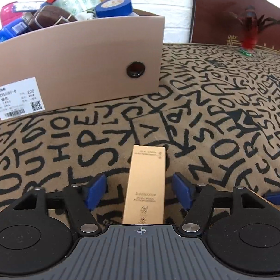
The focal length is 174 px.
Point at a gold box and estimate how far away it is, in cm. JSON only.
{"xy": [145, 184], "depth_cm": 13.1}
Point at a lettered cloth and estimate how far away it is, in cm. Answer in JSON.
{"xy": [237, 122], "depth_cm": 21.8}
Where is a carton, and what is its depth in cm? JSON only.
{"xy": [78, 71], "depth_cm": 19.7}
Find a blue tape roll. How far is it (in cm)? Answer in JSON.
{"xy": [114, 7], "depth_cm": 19.1}
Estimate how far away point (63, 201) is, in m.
0.083
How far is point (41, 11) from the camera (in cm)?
14.2
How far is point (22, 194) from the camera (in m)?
0.139
